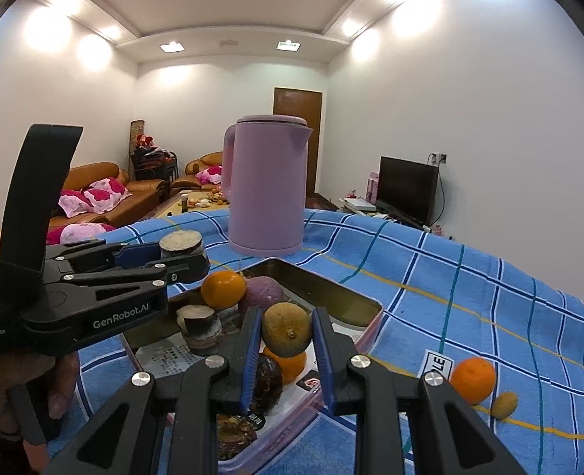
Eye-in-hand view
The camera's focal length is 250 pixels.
Looking at this photo, what's the depth of the blue checked cloth at 481,295? Round it.
Answer: 11 inches
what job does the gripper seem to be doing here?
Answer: It looks like it's moving a round fruit into or out of the bin.
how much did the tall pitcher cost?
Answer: Can't tell its price from the photo.
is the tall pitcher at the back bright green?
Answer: no, it's a dusty mauve
Quick one: depth of the purple fruit at 264,291? Round it.
Answer: 9 inches
